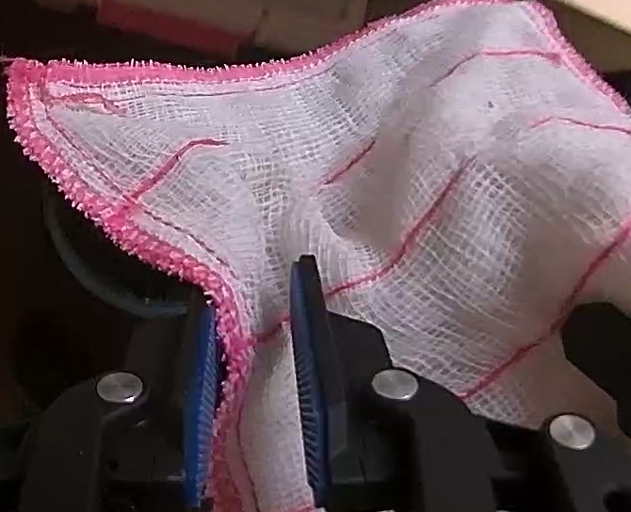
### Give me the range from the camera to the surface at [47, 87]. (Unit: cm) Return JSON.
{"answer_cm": 12.0}

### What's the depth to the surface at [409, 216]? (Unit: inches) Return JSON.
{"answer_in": 5.2}

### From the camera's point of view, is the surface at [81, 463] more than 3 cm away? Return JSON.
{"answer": true}

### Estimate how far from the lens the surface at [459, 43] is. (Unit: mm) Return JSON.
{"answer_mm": 157}

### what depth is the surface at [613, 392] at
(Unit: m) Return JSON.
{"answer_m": 0.110}

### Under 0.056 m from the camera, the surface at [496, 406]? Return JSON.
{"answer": false}

